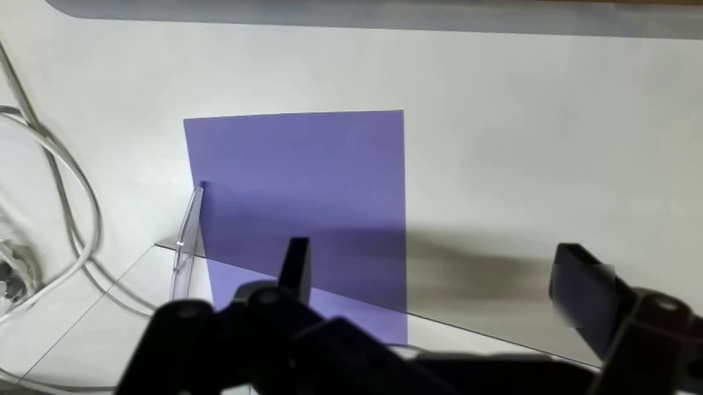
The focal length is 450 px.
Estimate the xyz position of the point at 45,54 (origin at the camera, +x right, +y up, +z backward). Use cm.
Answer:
(-34.5, 16.2, -51.0)

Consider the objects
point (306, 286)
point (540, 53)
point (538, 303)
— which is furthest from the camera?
point (538, 303)

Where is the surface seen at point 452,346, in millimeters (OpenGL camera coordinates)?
(137, -204, -613)

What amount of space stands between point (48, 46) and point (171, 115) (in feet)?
0.492

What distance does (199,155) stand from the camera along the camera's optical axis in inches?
21.34

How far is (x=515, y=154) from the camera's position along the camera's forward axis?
53.5 cm

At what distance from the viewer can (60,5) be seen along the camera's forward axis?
493 millimetres

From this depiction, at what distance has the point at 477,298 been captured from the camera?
1.945 ft

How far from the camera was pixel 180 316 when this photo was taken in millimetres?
103

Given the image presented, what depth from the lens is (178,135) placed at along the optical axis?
1.756 feet

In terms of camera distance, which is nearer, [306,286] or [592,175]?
[306,286]

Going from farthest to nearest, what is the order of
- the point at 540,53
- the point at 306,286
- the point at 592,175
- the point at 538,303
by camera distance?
the point at 538,303 → the point at 592,175 → the point at 540,53 → the point at 306,286

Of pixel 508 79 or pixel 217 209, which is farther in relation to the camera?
pixel 217 209

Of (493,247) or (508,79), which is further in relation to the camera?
(493,247)

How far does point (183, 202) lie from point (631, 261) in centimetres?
57.1

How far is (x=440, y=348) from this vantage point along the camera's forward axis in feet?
2.016

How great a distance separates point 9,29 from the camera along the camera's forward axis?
1.647 feet

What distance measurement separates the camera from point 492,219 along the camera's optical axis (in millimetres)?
560

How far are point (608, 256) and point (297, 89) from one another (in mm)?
438

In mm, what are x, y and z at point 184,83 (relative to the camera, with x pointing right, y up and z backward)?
(-191, 131, -516)

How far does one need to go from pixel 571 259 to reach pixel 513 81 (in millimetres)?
408

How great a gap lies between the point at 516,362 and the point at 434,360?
17 millimetres

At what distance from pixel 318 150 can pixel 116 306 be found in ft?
1.156
